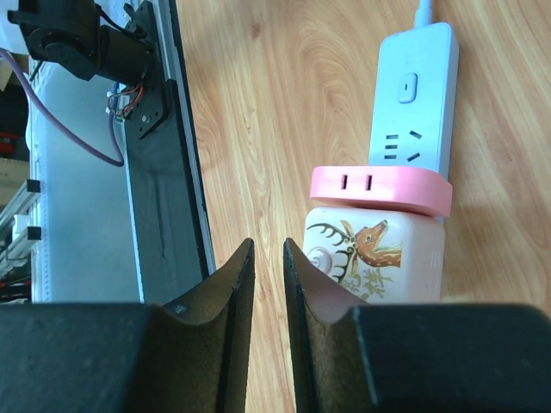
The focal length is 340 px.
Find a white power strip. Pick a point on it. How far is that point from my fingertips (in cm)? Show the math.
Where the fingertips would meet: pixel (269, 250), depth ≈ 14.9 cm
White power strip: pixel (411, 126), depth ≈ 19.9 cm
Forward = object depth - fingertip depth = 19.9 - 14.9 = 5.0 cm
Right of the fingertips ≈ 8.5 cm
Down from the fingertips ≈ -6.7 cm
Total distance = √(forward² + right² + down²) = √(5.0² + 8.5² + (-6.7)²) = 11.9 cm
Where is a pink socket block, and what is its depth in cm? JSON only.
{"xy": [414, 189], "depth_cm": 14.3}
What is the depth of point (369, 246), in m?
0.15
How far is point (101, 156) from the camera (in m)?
0.48
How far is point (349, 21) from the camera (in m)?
0.26
